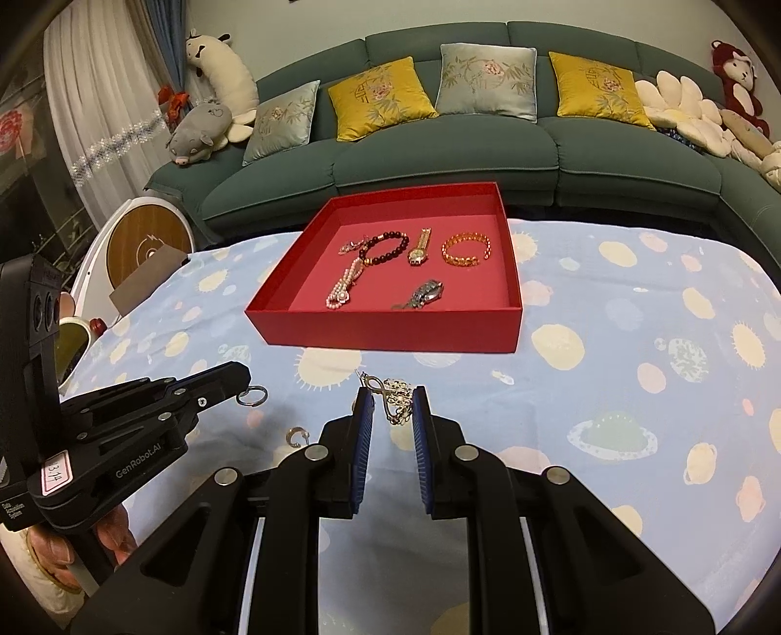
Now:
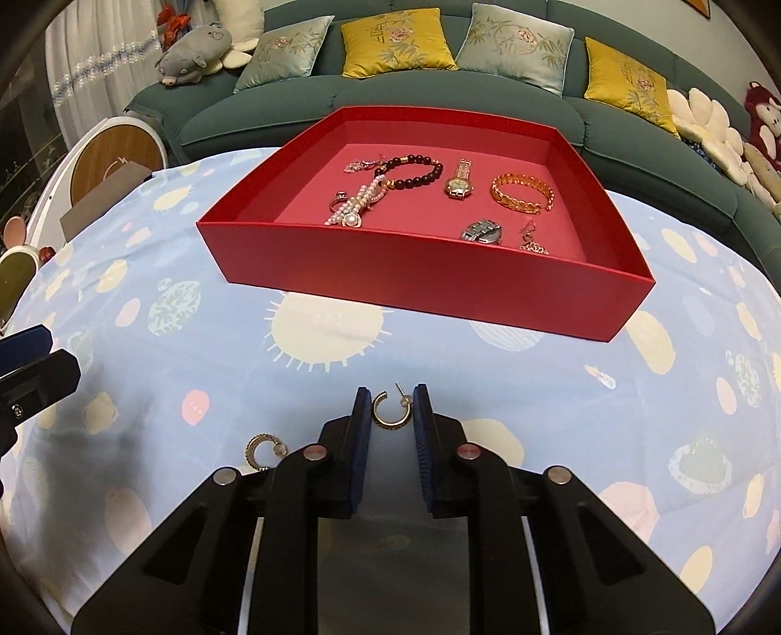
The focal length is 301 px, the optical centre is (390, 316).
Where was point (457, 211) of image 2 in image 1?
[415, 275]
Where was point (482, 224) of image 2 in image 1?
[428, 285]
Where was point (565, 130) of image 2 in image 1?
[538, 158]
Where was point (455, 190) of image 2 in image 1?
[414, 259]
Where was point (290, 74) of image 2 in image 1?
[291, 144]
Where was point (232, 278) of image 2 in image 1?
[270, 342]
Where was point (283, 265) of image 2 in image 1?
[300, 333]
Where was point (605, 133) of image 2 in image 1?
[576, 149]
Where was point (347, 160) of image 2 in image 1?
[341, 242]
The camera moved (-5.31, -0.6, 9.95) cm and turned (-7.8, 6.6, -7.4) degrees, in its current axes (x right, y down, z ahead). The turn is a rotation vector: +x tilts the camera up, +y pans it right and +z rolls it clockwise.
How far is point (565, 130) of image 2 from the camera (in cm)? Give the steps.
Same point in image 1: (538, 158)
Lens distortion: too large to triangulate
Estimated depth ≈ 57.0 cm
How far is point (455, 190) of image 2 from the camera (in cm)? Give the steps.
Same point in image 1: (414, 259)
Lens distortion: too large to triangulate
Estimated depth ≈ 22.1 cm
